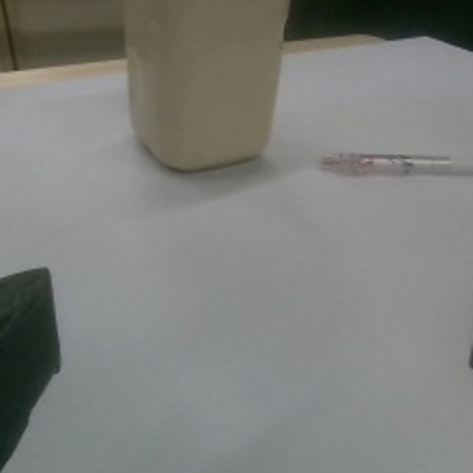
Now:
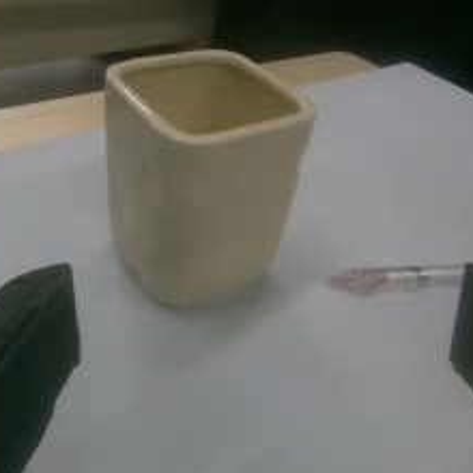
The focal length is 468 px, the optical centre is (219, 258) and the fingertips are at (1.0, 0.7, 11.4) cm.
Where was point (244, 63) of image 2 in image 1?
out of view
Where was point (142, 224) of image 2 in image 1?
[150, 90]
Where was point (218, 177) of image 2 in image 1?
[208, 33]
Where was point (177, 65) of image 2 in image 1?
out of view
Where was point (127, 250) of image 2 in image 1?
[141, 128]
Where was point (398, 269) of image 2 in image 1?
[386, 156]
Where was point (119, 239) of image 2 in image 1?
[137, 125]
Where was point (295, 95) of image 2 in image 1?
out of view
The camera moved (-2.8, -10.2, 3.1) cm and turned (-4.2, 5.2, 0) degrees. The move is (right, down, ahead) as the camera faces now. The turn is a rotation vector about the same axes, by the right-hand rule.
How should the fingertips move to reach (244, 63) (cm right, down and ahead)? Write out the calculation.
Match in image 1: out of view, so can't triangulate
Estimated depth ≈ 24.1 cm
Right of the camera = (x − centre x) × depth ÷ focal length = (244 − 219) × 24.1 ÷ 468 = 1.3 cm
Down from the camera = (y − centre y) × depth ÷ focal length = (63 − 258) × 24.1 ÷ 468 = -10.0 cm
From the fingertips = (right, down, depth) − fingertips = (1.3, -10.0, 24.1) − (1.0, 0.7, 11.4) = (0.3, -10.7, 12.7) cm
Is that point where the fingertips would close? no
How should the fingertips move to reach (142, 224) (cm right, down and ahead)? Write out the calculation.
Match in image 1: (150, 90)
Lens distortion: small
Corrected for the turn = (150, 90) rotated by (4.2, -5.2, 0) degrees = (103, 47)
Shift in y = 47 − 224 = -177 px
Pixels from centre = 47 − 258 = -211 px
Depth = (focal length × move down − pixels from centre × move ahead) ÷ shift = (468 × (-10.2) − (-211) × 3.1) ÷ (-177) = (-4773.6 − (-654.1)) ÷ (-177) = -4119.5 ÷ (-177) = 23.3 cm
Right of the camera = (x − centre x) × depth ÷ focal length = (142 − 219) × 23.3 ÷ 468 = -3.8 cm
Down from the camera = (y − centre y) × depth ÷ focal length = (224 − 258) × 23.3 ÷ 468 = -1.7 cm
From the fingertips = (right, down, depth) − fingertips = (-3.8, -1.7, 23.3) − (1.0, 0.7, 11.4) = (-4.8, -2.4, 11.9) cm
Is that point where the fingertips would close? no
